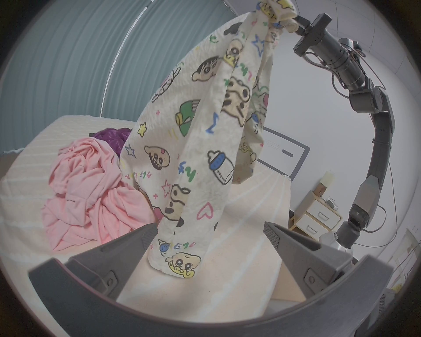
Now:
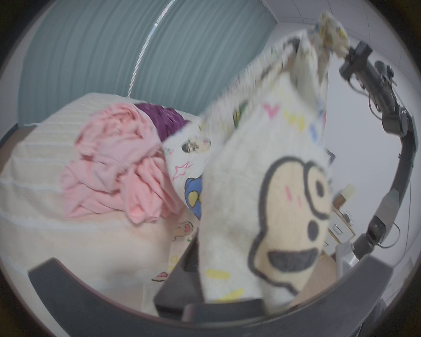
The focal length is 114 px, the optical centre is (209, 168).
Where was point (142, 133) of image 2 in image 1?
[104, 166]
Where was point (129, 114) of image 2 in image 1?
[91, 149]
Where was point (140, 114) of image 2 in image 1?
[102, 146]
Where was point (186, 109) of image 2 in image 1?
hidden
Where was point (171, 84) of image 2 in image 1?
[142, 98]
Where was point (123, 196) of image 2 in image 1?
[94, 228]
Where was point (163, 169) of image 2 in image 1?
[127, 196]
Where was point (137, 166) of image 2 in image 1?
[103, 198]
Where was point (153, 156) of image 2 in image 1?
[116, 186]
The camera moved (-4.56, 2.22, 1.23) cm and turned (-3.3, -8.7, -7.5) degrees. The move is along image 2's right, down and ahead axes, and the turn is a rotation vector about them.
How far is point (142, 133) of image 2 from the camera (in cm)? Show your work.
Same point in image 1: (104, 166)
Lens distortion: too large to triangulate
Estimated depth ~ 16.5 cm
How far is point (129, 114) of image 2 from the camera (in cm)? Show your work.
Same point in image 1: (91, 149)
Lens distortion: too large to triangulate
Estimated depth ~ 16.3 cm
